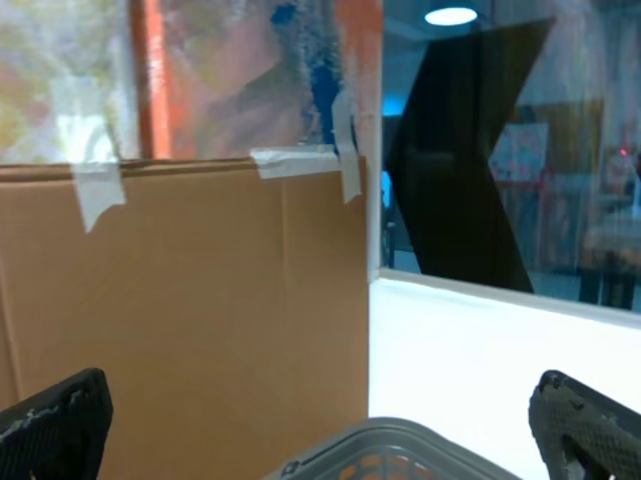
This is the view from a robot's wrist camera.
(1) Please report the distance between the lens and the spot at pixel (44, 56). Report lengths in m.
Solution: 0.432 m
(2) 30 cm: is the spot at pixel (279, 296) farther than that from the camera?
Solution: Yep
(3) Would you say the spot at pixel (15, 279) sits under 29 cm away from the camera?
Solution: Nope
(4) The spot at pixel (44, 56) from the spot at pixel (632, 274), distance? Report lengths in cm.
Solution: 78.4 cm
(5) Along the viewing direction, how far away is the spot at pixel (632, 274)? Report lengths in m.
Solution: 0.618 m
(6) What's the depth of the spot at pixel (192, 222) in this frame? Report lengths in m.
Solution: 0.568 m
